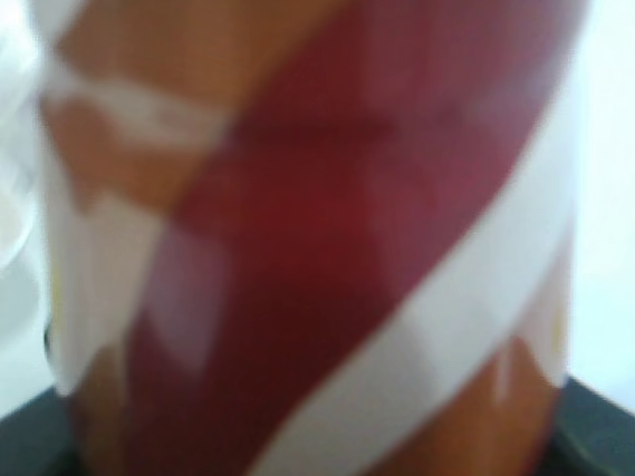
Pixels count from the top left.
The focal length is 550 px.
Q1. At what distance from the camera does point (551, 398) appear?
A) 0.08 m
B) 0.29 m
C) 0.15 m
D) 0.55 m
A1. A

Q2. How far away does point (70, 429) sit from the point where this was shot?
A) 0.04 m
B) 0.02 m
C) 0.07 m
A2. C

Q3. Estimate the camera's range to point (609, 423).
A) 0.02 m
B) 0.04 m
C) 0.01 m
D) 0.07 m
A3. D

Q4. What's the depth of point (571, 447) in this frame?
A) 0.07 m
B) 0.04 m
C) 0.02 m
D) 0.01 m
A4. A

